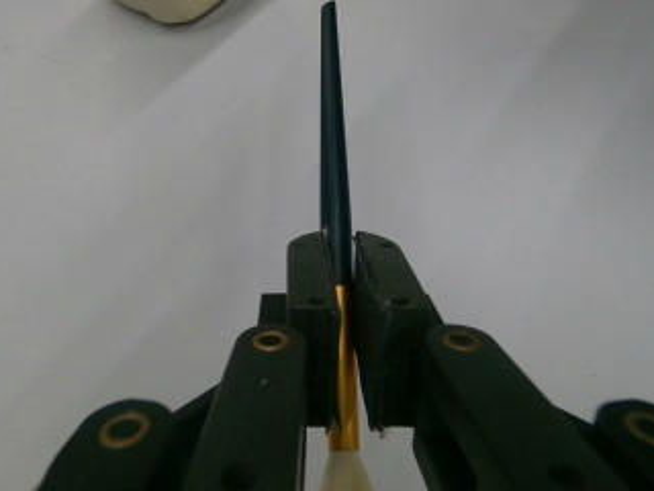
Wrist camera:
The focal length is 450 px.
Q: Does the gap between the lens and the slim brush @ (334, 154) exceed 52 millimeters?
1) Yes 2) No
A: 1)
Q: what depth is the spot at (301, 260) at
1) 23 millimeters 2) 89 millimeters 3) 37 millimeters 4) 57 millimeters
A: 2)
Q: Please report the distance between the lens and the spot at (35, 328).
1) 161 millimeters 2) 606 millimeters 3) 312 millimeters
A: 1)
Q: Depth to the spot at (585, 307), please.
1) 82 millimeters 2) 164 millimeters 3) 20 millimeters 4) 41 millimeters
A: 2)
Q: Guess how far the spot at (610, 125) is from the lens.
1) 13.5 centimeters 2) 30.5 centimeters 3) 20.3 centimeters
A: 3)
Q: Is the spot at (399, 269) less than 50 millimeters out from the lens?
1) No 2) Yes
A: 1)
